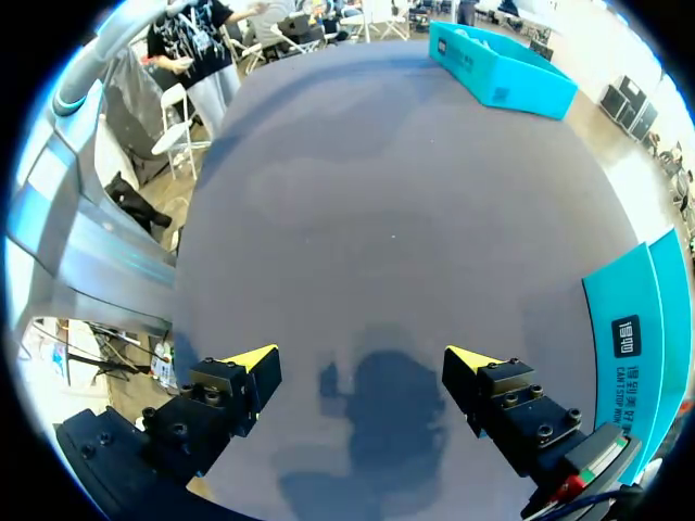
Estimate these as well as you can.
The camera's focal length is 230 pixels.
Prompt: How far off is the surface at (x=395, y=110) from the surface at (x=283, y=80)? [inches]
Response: ~16.0 inches

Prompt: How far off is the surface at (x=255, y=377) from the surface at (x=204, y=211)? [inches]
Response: ~14.9 inches

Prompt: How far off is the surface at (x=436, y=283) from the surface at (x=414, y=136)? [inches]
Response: ~10.1 inches

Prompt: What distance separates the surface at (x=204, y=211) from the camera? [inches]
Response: ~13.1 inches

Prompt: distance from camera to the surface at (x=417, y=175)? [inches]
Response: ~12.1 inches

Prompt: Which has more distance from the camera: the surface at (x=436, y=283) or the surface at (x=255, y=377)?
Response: the surface at (x=436, y=283)

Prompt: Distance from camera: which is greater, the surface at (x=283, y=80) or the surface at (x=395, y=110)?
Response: the surface at (x=283, y=80)

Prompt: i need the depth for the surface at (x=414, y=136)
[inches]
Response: ~13.3 inches

